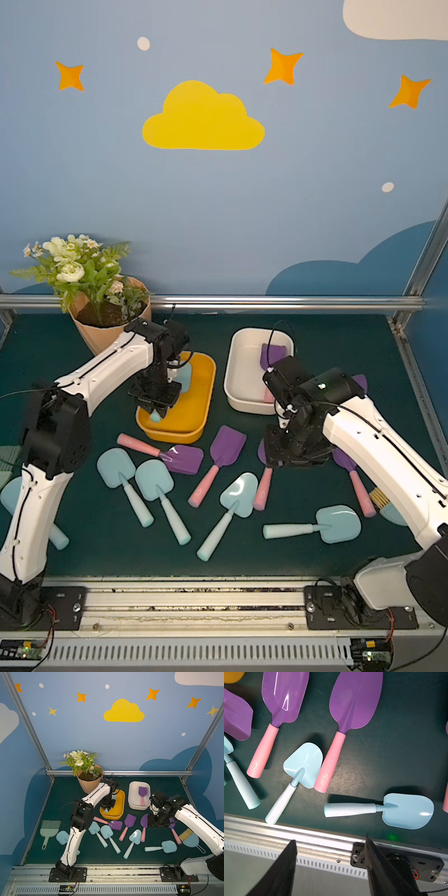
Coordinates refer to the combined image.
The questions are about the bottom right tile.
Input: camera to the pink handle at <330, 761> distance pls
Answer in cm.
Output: 21.5 cm
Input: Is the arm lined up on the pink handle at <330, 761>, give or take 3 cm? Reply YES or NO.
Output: YES
